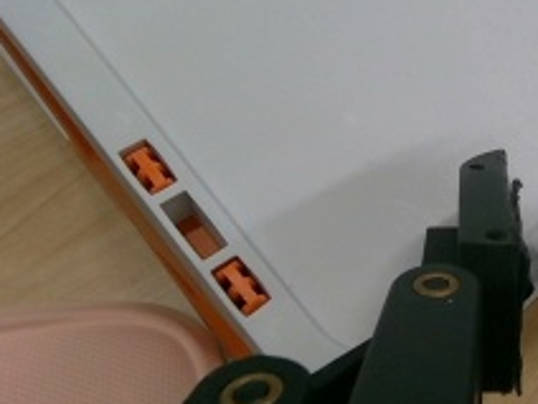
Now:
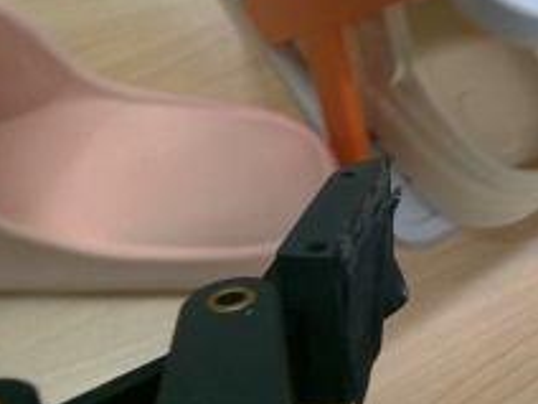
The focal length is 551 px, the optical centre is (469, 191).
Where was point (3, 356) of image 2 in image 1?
out of view
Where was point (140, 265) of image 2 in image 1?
out of view
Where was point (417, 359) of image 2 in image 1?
out of view
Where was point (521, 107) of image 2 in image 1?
hidden
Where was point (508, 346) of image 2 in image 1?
out of view
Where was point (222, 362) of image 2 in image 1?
on the gripper
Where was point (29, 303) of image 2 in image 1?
out of view
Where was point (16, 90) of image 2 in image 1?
out of view
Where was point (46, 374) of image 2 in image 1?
out of view
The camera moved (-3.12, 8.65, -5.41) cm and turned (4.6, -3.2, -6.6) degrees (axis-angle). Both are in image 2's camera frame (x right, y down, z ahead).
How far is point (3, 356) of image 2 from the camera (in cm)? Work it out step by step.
Same point in image 1: out of view, so can't triangulate
Depth ≈ 21.4 cm
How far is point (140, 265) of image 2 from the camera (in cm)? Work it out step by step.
Same point in image 1: out of view, so can't triangulate
Depth ≈ 22.3 cm
